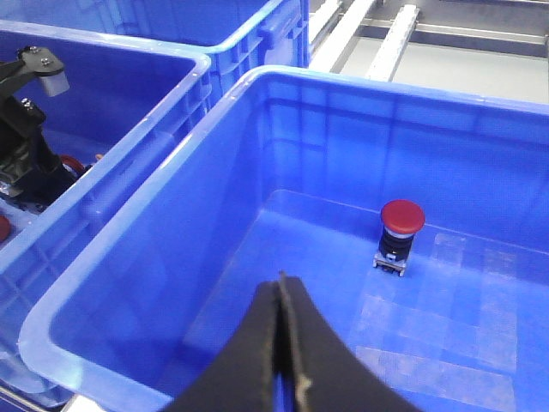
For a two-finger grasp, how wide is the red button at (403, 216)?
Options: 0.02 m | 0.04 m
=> 0.04 m
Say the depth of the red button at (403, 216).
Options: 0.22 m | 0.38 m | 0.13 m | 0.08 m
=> 0.38 m
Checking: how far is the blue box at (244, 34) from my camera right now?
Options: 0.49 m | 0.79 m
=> 0.49 m
